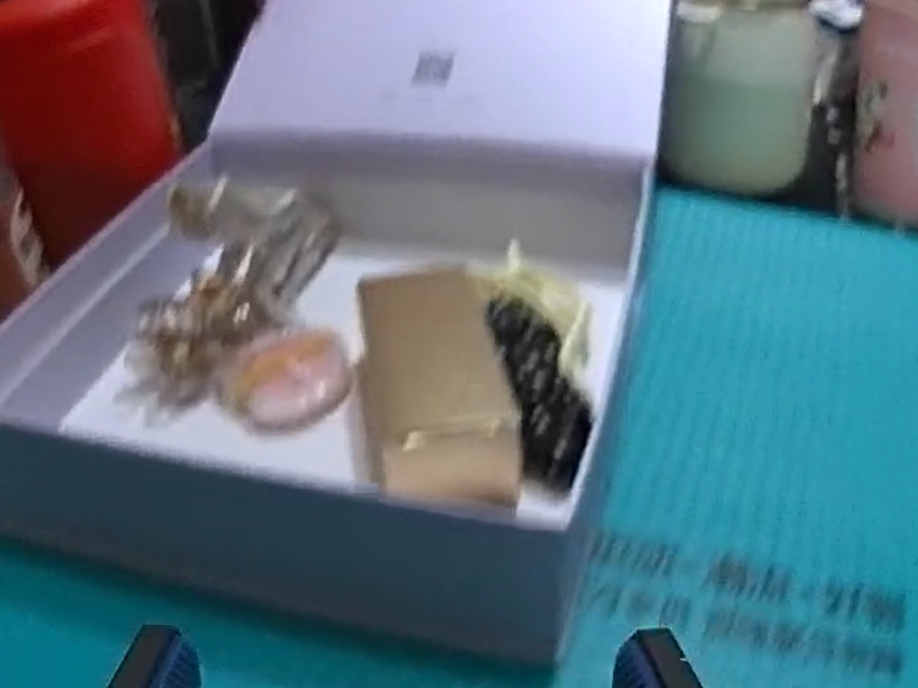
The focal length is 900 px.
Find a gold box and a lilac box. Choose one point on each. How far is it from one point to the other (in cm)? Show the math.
Gold box: at (437, 400), depth ≈ 29.1 cm
Lilac box: at (453, 63), depth ≈ 41.9 cm
Offset in the image plane ≈ 16.6 cm
Depth offset = 41.9 − 29.1 = 12.8 cm
Total distance = √(offset in the image plane² + depth offset²) = √(16.6² + 12.8²) = 21.0 cm
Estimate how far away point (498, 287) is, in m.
0.38
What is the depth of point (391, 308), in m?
0.34
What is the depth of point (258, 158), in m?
0.44
